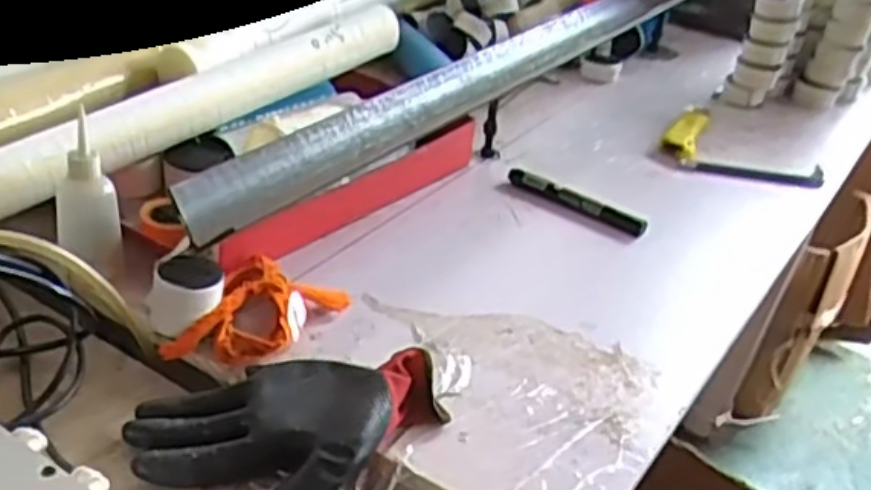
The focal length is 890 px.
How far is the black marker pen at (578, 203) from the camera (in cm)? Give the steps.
Opposite edges: (508, 172), (645, 231)
Real span across the view: about 14.0 cm
Span in the image = sqrt((645 - 508)^2 + (231 - 172)^2) = 149 px
Depth = focal length * real span / span in the image = 890 * 14.0 / 149 = 83.6 cm
